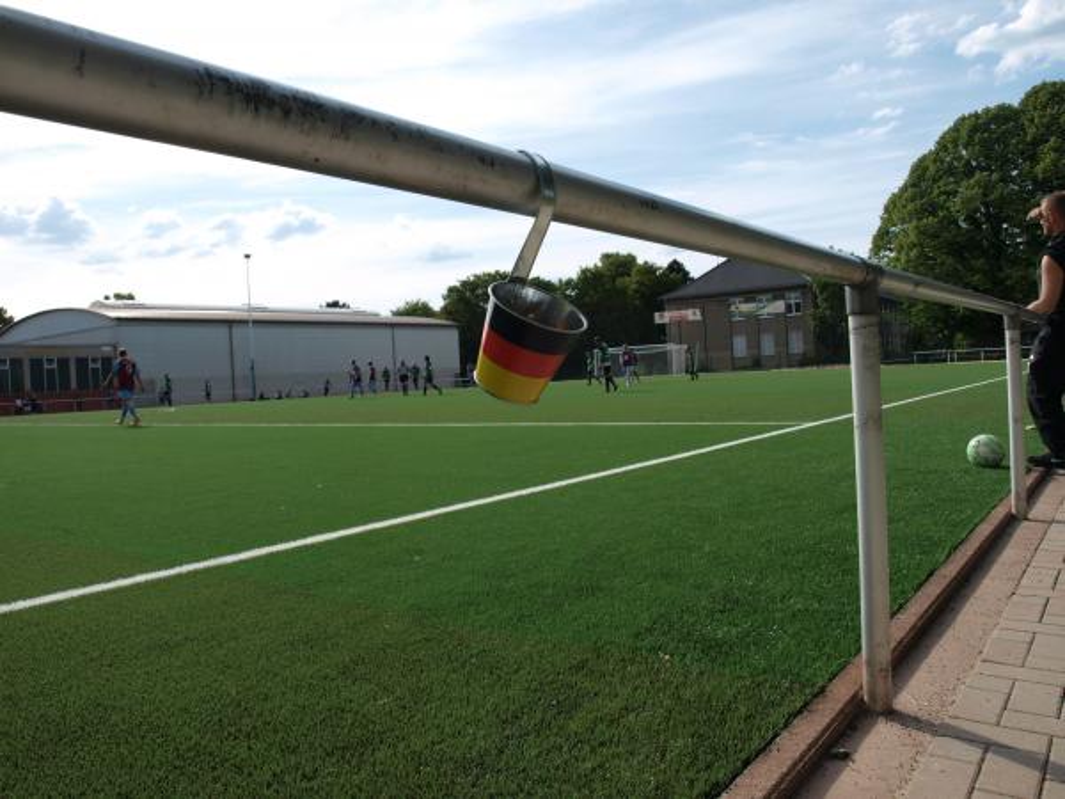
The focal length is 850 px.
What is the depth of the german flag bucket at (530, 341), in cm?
159.1
